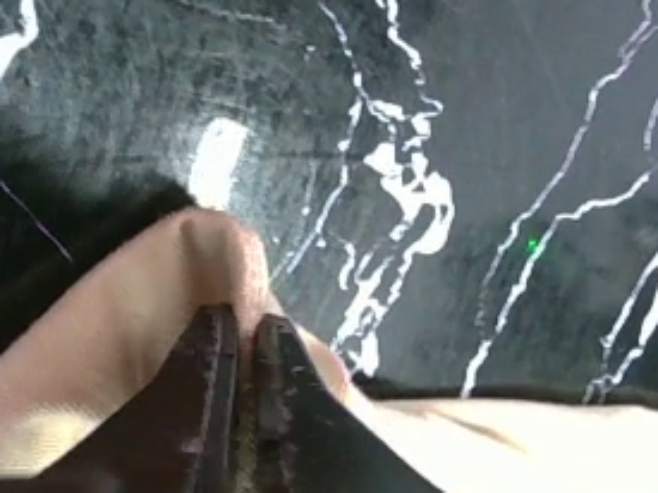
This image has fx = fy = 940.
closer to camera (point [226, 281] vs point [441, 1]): Point [226, 281]
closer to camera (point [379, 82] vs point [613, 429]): Point [379, 82]
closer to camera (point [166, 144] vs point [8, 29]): Point [8, 29]
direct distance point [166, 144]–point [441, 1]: 0.059 m
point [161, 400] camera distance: 0.103 m
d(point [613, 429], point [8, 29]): 0.197 m
